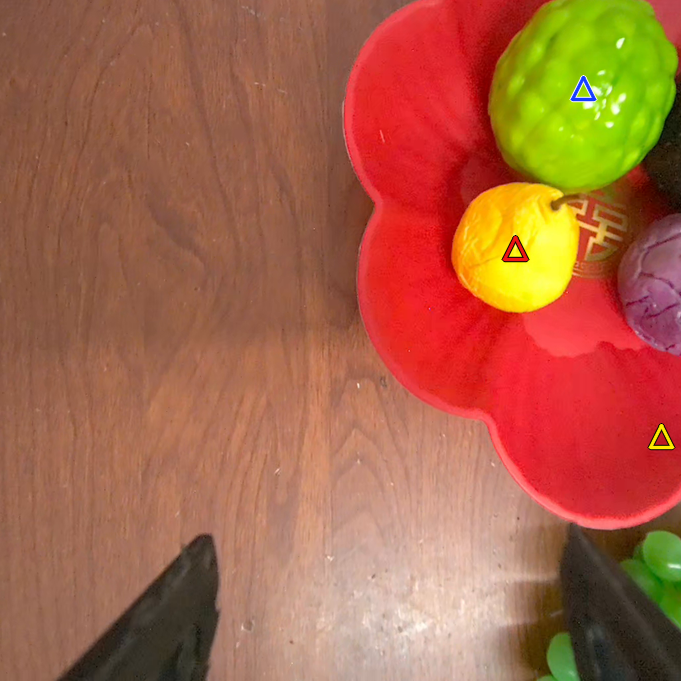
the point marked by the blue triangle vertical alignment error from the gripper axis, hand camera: 7.6 cm up
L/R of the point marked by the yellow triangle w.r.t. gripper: Right
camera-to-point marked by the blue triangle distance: 17.5 cm
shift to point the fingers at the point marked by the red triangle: 5.1 cm right, 2.2 cm up
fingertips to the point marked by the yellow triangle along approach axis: 8.0 cm
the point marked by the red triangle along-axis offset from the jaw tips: 10.5 cm
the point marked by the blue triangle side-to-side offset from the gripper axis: 7.7 cm right
